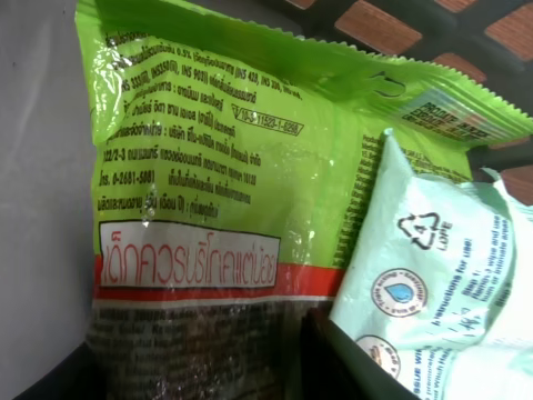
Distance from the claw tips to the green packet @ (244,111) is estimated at 5.7 centimeters.
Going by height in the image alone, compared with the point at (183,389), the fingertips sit higher.
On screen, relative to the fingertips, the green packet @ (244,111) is higher.
